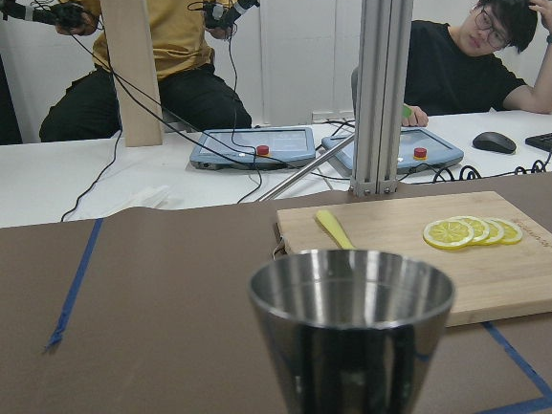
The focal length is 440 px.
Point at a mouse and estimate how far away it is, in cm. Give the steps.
Location: (496, 141)
Edge pixels: (474, 138), (514, 145)
Size in pixels = √((514 − 474)² + (145 − 138)²) = 41 px
Actual size ≈ 10.1 cm
Distance = focal length × actual size / size in pixels = 440 × 10.1 / 41 = 108.4 cm
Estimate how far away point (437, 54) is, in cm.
152.9
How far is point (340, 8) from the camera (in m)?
2.43
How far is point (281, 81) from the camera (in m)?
2.51
